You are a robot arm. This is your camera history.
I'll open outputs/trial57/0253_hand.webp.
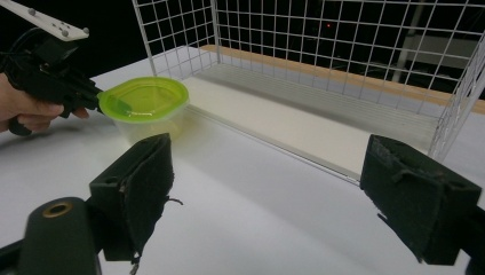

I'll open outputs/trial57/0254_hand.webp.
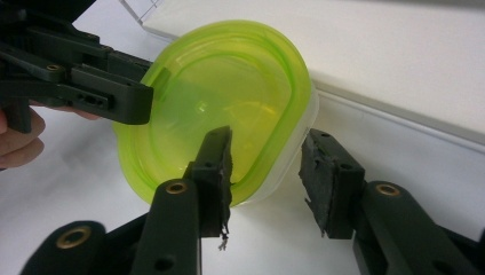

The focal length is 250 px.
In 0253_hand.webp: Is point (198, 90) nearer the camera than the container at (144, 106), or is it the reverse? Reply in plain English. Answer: The container at (144, 106) is nearer the lens.
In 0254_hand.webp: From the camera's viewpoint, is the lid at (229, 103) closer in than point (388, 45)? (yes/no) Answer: Yes.
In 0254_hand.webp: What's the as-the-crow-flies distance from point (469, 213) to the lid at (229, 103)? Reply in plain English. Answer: 12.8 centimeters or so.
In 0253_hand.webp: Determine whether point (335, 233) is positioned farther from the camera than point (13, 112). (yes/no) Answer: No.
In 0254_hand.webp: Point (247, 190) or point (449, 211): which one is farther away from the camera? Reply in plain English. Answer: Point (449, 211) sits farther back.
